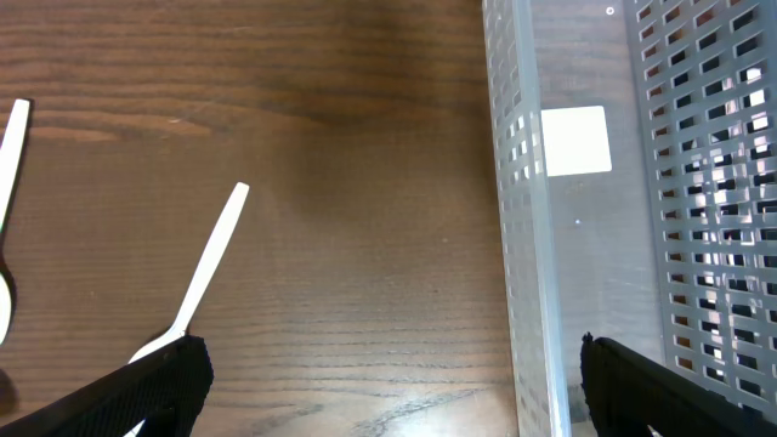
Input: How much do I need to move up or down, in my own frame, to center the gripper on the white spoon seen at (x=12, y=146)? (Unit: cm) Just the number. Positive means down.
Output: -0.4
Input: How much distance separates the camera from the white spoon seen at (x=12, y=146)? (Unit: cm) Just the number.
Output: 25.1
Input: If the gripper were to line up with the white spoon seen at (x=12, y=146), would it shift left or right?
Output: left
